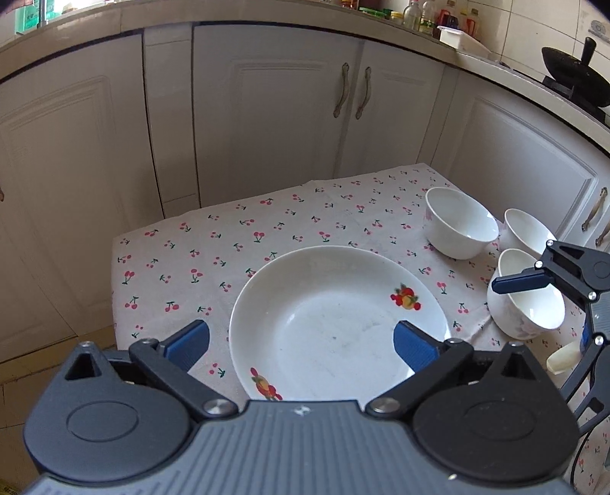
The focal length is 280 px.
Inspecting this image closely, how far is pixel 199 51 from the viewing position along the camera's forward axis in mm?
377

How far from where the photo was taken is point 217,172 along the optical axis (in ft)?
1.899

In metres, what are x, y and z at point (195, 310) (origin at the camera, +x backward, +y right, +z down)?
(-0.241, -0.097, 0.049)

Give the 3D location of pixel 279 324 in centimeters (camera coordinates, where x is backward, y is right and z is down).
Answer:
(-24.3, -2.0, 6.0)

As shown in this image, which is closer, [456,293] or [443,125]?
[456,293]

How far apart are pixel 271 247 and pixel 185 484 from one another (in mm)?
281

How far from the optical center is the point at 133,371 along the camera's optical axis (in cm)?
8.2

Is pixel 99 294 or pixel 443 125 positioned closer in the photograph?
pixel 99 294

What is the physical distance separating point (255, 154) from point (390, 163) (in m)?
0.489

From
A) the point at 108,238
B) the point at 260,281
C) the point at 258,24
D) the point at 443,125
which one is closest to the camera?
the point at 260,281

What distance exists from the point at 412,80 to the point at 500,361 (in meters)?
0.843

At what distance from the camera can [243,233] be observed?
320 millimetres

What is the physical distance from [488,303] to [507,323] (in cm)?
3.5

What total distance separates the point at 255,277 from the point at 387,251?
0.536 ft

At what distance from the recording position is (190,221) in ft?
1.055

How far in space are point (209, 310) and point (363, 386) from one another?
148 millimetres

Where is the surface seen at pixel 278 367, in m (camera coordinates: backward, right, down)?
(-0.215, -0.019, 0.089)

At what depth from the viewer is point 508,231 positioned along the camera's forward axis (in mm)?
315

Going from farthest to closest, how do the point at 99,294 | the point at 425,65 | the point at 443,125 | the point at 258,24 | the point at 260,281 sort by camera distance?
the point at 443,125 → the point at 425,65 → the point at 99,294 → the point at 258,24 → the point at 260,281

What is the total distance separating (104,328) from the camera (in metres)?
0.658

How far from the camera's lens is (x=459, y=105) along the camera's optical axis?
70.6 centimetres

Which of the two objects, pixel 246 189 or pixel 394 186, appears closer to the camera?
pixel 394 186

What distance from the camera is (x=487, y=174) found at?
721mm
